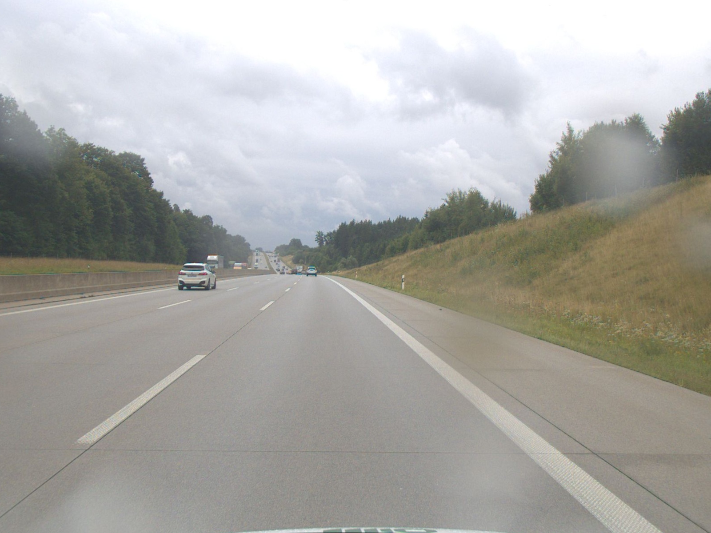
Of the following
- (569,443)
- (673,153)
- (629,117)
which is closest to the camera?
(569,443)

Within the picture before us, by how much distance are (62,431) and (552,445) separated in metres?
4.34

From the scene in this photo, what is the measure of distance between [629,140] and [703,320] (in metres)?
59.3

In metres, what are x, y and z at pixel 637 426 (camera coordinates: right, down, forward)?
(2.78, 1.50, 7.13)

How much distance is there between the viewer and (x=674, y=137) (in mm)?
65364

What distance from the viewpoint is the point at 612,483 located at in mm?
5164

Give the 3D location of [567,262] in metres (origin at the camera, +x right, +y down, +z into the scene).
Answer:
(10.66, -0.20, 36.27)

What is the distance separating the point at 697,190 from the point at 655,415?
36.8 meters

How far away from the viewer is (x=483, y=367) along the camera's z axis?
11.2 metres

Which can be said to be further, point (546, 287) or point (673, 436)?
point (546, 287)

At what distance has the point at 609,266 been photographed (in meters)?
30.1

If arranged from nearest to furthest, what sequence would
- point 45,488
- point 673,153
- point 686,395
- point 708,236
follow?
1. point 45,488
2. point 686,395
3. point 708,236
4. point 673,153

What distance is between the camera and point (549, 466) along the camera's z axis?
221 inches

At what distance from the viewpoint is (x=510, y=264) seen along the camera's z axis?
4523 centimetres

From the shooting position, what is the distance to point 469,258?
63.2 meters

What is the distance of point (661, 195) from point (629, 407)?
4035 centimetres

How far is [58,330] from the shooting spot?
16.1 meters

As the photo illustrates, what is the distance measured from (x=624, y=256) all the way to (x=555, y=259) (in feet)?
27.7

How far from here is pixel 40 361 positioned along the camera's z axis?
425 inches

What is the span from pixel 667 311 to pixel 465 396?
13716 millimetres

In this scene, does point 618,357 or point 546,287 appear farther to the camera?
point 546,287

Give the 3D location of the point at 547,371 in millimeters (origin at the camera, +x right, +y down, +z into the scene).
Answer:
(2823, 1482, 10626)
